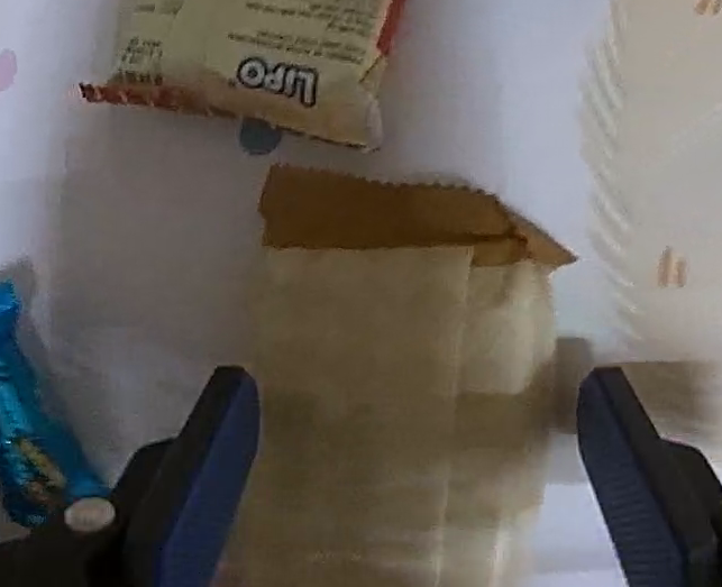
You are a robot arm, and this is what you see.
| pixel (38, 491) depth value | 143 mm |
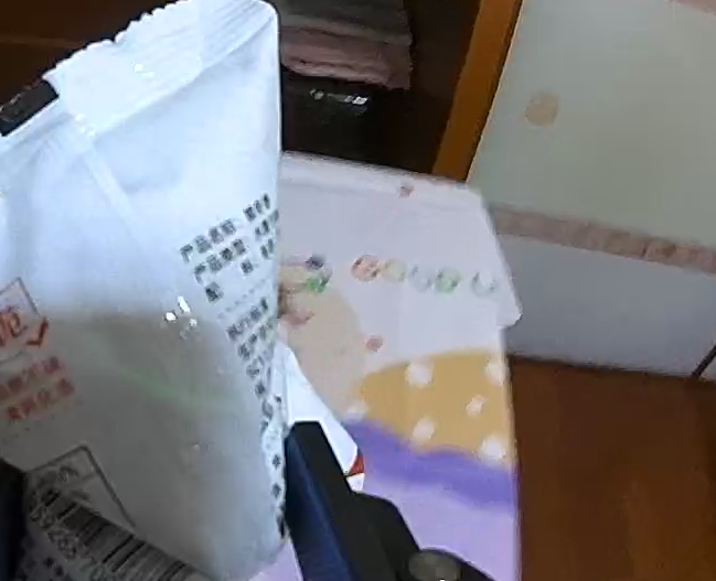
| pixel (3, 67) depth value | 1537 mm |
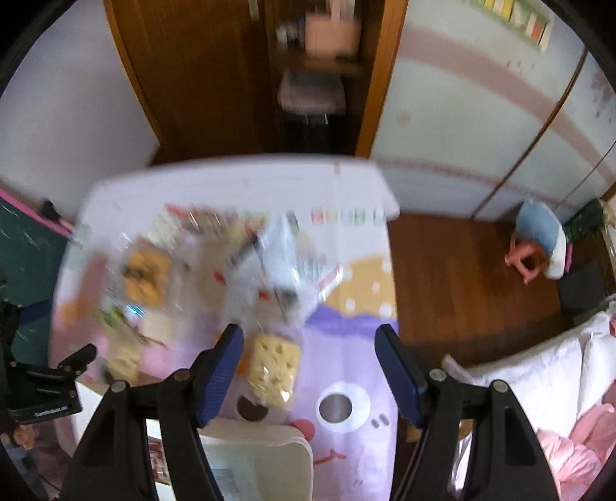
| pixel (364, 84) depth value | 545 mm |
